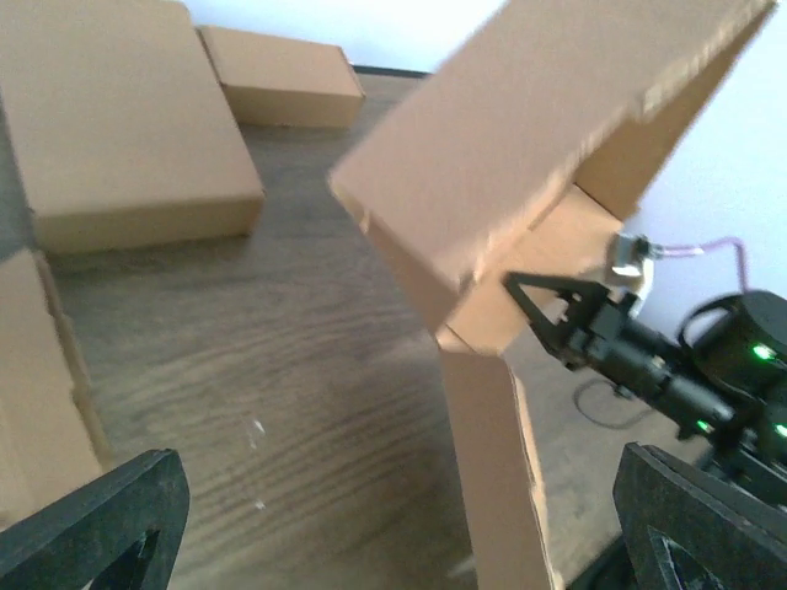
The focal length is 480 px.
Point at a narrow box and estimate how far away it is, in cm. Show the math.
Location: (283, 80)
Edges: (216, 73), (364, 96)
Apparent size = √((364 - 216)² + (96 - 73)²) = 150 px
True size ≈ 18.1 cm
Depth = focal length × true size / apparent size = 480 × 18.1 / 150 = 57.9 cm
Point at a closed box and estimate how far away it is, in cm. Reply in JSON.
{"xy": [111, 122], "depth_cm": 41.0}
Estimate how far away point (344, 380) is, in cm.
47.2
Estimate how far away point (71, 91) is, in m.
0.405
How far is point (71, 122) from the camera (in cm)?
39.2
